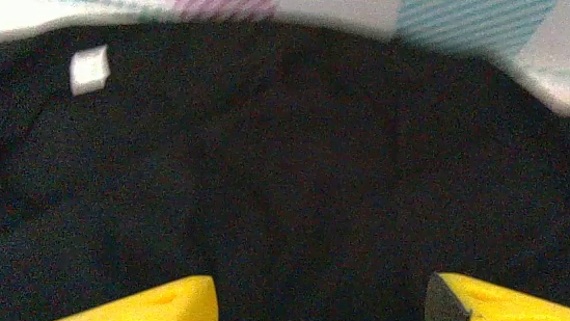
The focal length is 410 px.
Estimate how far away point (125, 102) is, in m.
0.309
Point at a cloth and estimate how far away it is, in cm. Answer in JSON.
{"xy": [300, 184], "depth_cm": 28.0}
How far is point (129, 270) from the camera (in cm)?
26.1
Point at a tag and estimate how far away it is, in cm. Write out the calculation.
Pixel: (87, 69)
Edge pixels: (69, 72), (109, 68)
Size in pixels = √((109 - 69)² + (72 - 68)²) = 40 px
Real size ≈ 3.3 cm
Depth = focal length × real size / size in pixels = 410 × 3.3 / 40 = 33.8 cm
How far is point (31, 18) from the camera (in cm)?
33.9
